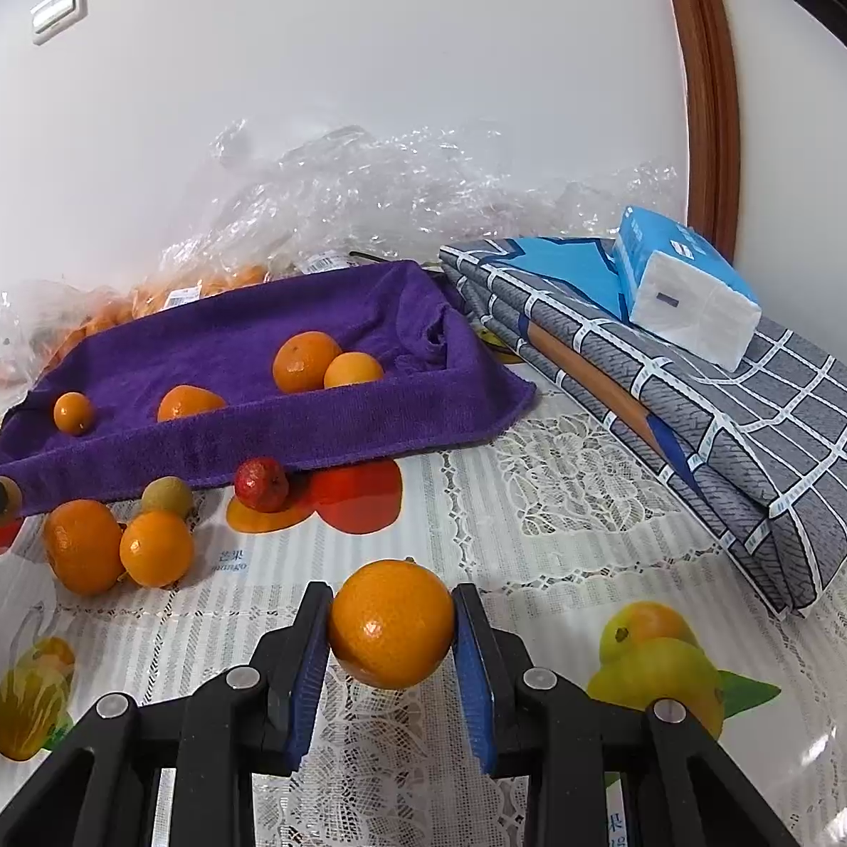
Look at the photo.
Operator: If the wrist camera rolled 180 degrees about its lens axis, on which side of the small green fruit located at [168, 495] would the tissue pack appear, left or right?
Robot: left
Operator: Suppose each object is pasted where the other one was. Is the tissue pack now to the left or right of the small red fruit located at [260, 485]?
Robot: left
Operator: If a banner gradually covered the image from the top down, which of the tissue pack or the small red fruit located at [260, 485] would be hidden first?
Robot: the tissue pack
